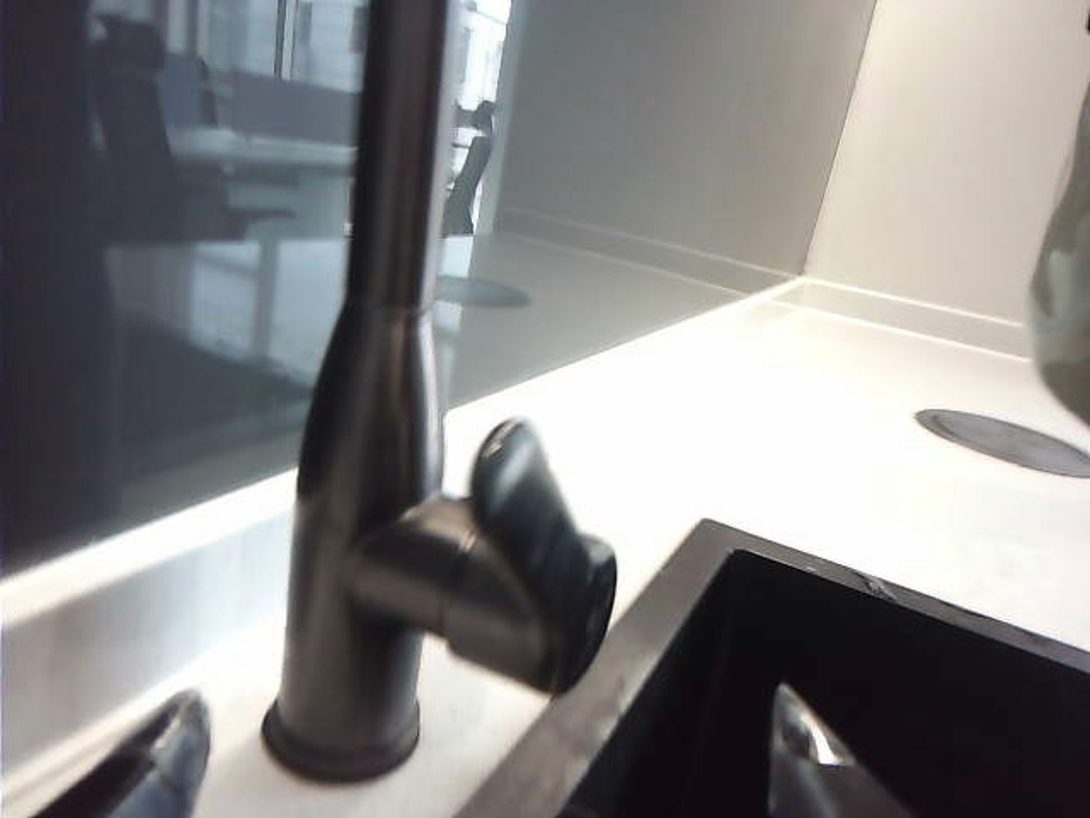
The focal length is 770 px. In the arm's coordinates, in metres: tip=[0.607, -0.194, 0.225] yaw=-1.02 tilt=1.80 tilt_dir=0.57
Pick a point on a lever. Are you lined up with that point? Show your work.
Lever: at (537, 553)
Going straight down, the gripper lands: below the image
Offset right in the image: about 0.006 m
Offset up in the image: about 0.055 m
Image right, in the arm's axes = (cos(yaw), sin(yaw)) = (cos(-1.02), sin(-1.02)) = (0.523, -0.852)
Image up, in the arm's axes = (-sin(yaw), cos(yaw)) = (0.852, 0.523)
Move = offset right * image right + offset up * image up = 0.006 * (0.523, -0.852) + 0.055 * (0.852, 0.523) = (0.050, 0.024) m
Goal = tip + move = (0.607, -0.194) + (0.050, 0.024) = (0.657, -0.170) m
Distance to move = sqrt(0.050^2 + 0.024^2) = 0.055 m
Lined up (within 0.02 m)? 0.055 >= 0.02, so no
